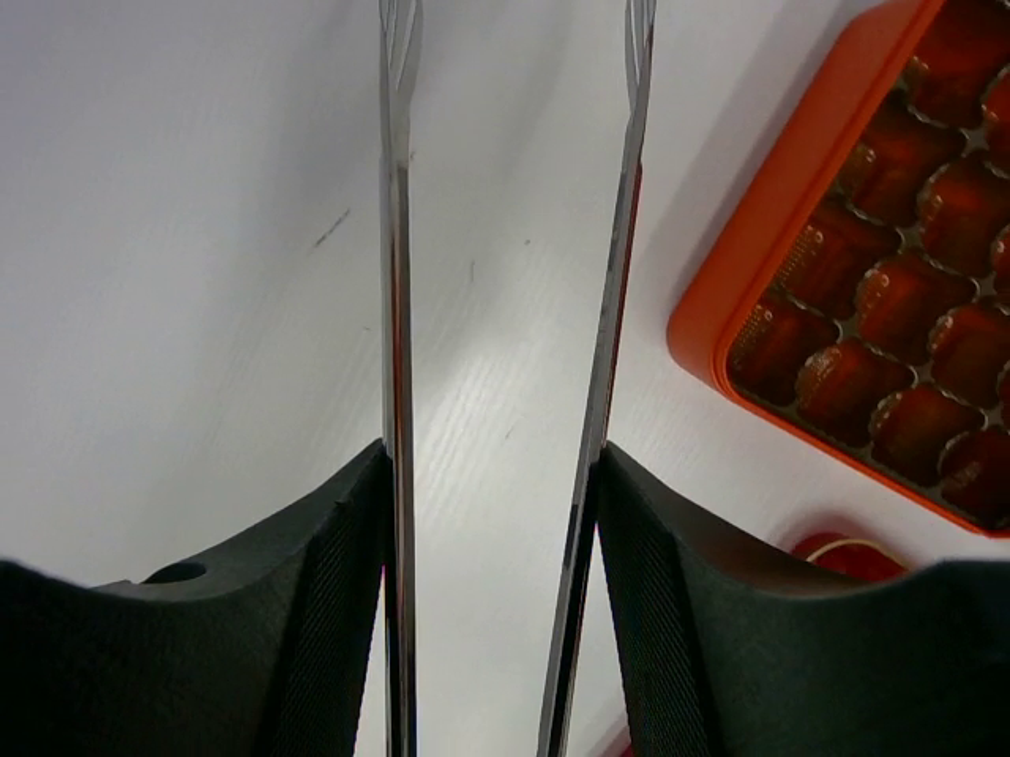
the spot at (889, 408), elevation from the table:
5 cm
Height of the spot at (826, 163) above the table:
5 cm
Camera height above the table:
29 cm
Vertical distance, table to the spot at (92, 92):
0 cm
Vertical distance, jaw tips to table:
15 cm
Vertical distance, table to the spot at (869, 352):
4 cm
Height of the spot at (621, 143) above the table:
0 cm
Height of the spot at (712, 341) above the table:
5 cm
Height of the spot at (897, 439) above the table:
5 cm
